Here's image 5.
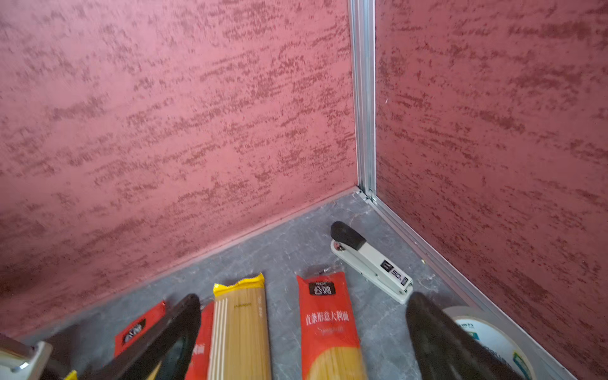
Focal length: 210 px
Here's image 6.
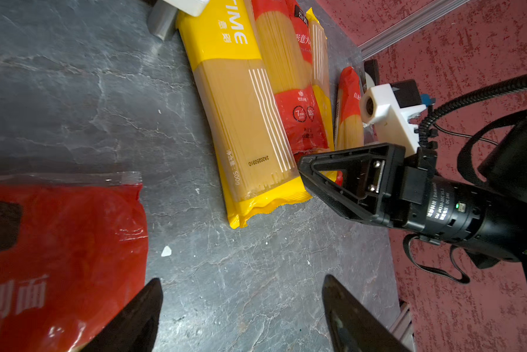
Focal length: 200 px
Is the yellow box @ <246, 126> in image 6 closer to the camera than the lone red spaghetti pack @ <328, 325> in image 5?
yes
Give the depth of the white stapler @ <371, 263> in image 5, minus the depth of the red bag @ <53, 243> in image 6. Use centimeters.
23.1
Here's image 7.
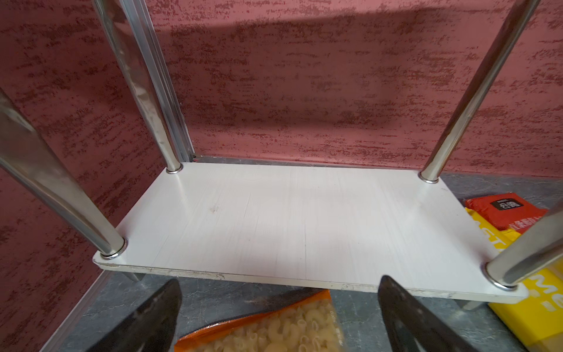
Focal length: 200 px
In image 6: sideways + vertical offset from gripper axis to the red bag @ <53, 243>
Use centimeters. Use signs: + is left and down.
9.7, -1.2
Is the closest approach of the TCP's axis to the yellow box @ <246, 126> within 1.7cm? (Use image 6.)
no
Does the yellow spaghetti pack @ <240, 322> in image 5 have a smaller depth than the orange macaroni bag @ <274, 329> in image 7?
no
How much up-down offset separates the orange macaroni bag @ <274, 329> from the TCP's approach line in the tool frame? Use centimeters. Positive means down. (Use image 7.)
14.4
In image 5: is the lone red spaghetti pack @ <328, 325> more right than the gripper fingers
yes
